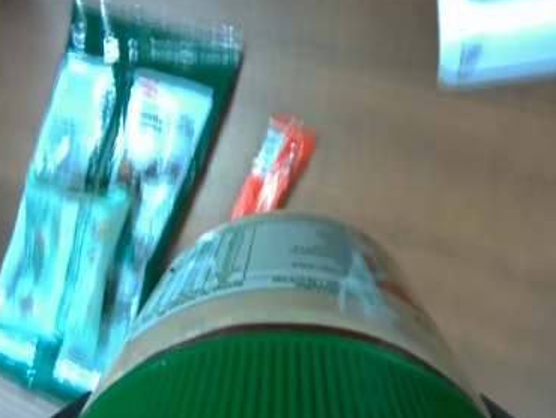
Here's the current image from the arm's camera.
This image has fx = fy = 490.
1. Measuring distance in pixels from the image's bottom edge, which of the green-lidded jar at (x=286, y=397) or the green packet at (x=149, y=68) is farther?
the green packet
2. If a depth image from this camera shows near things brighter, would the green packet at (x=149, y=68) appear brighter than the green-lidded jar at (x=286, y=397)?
no
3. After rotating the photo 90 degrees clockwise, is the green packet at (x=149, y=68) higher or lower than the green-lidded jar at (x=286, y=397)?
higher
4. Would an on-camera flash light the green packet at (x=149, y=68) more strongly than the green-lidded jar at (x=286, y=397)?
no
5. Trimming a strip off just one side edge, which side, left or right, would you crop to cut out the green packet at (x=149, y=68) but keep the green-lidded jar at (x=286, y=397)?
left
